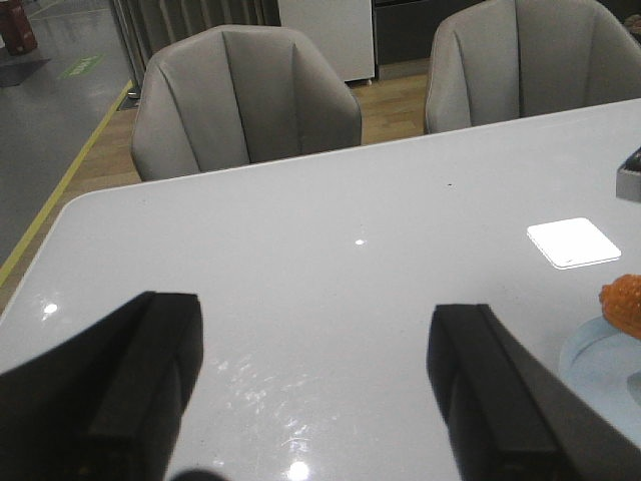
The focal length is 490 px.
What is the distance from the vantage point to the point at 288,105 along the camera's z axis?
1097 millimetres

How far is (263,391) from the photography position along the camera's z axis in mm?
475

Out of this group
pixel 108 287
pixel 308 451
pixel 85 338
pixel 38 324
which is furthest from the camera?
pixel 108 287

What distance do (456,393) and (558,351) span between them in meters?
0.443

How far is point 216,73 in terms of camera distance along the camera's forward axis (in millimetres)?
1086

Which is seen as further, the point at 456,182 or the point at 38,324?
the point at 456,182

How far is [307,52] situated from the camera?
3.538 feet

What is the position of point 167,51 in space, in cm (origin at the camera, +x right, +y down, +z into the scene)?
(-33.1, -35.9, 106.6)

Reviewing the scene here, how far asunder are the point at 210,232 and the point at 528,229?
0.434m

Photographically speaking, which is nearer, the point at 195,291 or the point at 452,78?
the point at 195,291

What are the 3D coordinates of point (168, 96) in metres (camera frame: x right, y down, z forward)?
(-0.322, -0.256, 1.041)

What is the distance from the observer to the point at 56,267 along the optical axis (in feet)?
2.265

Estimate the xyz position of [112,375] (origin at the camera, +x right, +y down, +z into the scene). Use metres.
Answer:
(-0.035, 0.026, 0.083)

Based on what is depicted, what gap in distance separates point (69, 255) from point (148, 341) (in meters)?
0.700

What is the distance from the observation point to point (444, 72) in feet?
3.266

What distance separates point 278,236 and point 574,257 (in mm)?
371

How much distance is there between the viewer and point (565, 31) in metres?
1.012

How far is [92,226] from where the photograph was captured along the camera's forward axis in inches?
30.24

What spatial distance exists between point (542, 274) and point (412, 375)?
207 millimetres

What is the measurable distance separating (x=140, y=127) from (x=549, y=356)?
84.7cm

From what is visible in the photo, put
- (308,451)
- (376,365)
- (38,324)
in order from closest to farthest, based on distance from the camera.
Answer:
(308,451)
(376,365)
(38,324)

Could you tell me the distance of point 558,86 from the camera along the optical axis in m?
1.040

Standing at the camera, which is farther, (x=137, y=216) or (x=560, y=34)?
(x=560, y=34)
